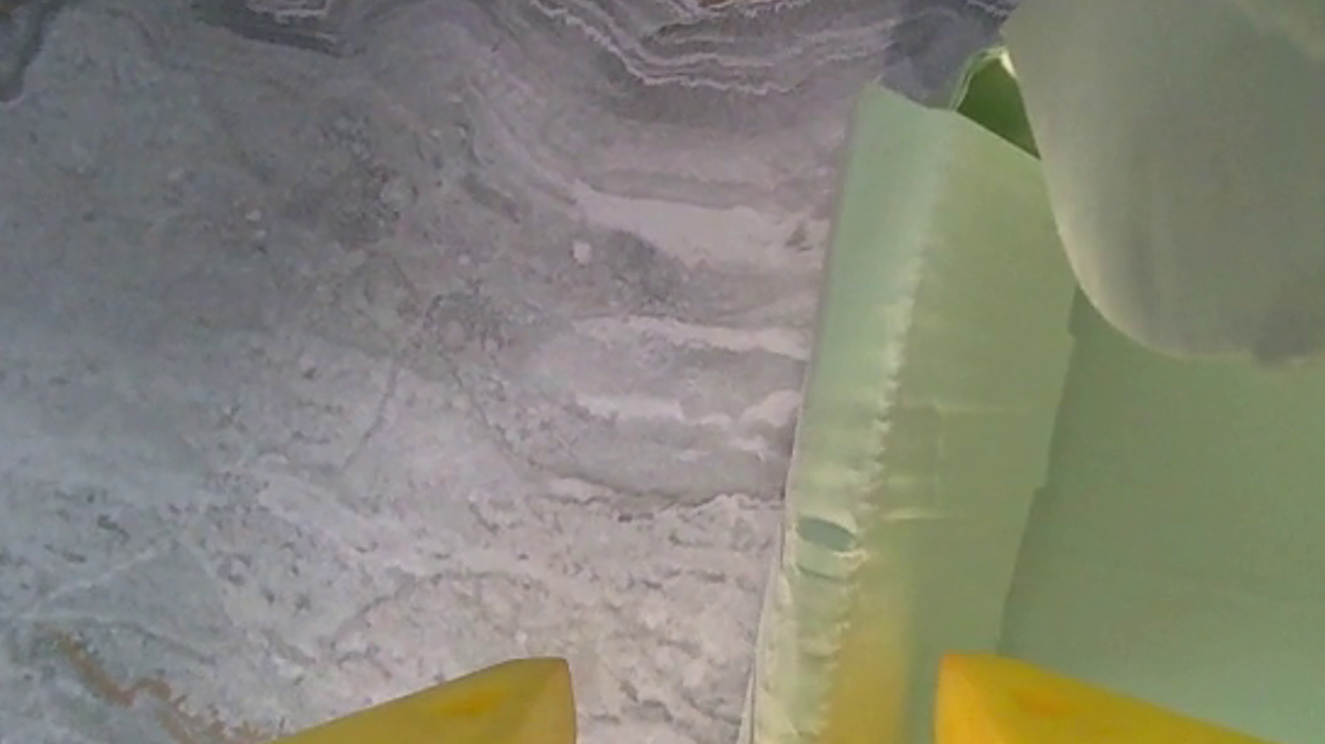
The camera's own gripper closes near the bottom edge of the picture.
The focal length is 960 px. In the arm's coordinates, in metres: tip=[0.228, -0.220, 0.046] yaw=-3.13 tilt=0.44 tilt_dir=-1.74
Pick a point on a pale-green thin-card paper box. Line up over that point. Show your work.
Pale-green thin-card paper box: at (1236, 567)
Going straight down, the gripper lands at: (728, 612)
Gap right in the picture ≈ 0.066 m
Gap up in the picture ≈ 0.006 m
Picture right, in the arm's axes = (cos(yaw), sin(yaw)) = (cos(-3.13), sin(-3.13)) = (-1.000, -0.012)
Picture up, in the arm's axes = (-sin(yaw), cos(yaw)) = (0.012, -1.000)
Move = gap right * picture right + gap up * picture up = 0.066 * (-1.000, -0.012) + 0.006 * (0.012, -1.000) = (-0.066, -0.007) m
Goal = tip + move = (0.228, -0.220) + (-0.066, -0.007) = (0.162, -0.227) m
Length of the move = sqrt((-0.066)^2 + (-0.007)^2) = 0.066 m
Lined up already (within 0.02 m)? 0.066 >= 0.02, so no
